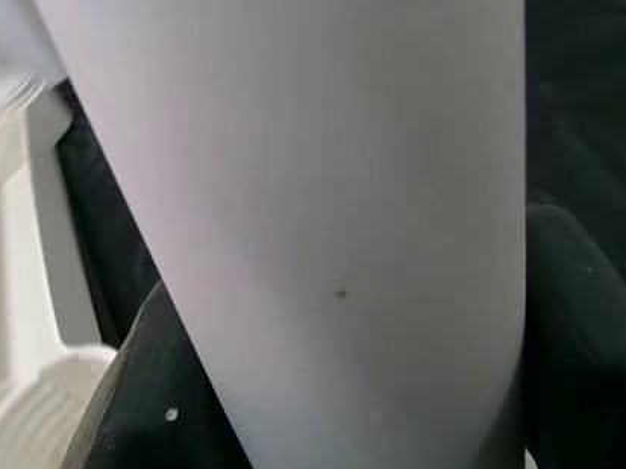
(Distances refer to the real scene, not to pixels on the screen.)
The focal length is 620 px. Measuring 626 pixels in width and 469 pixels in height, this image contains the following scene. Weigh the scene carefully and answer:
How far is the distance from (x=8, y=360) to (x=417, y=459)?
0.252m

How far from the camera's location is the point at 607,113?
0.298 metres

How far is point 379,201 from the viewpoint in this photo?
0.184 ft

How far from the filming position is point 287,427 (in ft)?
0.201

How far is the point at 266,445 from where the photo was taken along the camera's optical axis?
0.065 m

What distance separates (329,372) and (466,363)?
0.043ft

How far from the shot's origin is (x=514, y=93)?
0.060m

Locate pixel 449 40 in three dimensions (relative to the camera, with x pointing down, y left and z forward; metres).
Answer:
(-0.017, -0.012, 0.054)

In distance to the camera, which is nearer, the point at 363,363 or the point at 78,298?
the point at 363,363

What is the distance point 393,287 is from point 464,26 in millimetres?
24

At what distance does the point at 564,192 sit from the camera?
25.8 centimetres

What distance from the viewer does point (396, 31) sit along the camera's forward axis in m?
0.051

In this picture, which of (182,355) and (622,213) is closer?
(182,355)

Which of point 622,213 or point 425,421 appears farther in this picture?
point 622,213

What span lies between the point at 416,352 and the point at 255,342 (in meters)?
0.015

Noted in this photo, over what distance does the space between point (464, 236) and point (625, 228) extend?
207 mm

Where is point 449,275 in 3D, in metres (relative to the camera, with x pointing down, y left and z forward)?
(0.004, -0.012, 0.055)

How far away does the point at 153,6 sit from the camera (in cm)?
5.0

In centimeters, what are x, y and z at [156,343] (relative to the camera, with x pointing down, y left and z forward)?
(1.2, 1.7, 6.7)

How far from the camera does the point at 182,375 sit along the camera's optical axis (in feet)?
0.206
